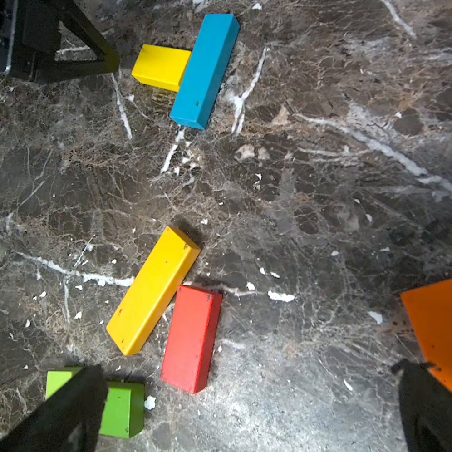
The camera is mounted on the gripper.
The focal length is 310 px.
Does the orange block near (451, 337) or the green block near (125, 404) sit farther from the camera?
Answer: I'd go with the green block.
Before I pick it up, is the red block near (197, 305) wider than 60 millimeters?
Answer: no
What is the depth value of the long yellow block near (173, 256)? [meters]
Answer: Approximately 0.225 meters.
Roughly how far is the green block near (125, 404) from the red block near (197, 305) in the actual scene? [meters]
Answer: Close to 0.086 meters.
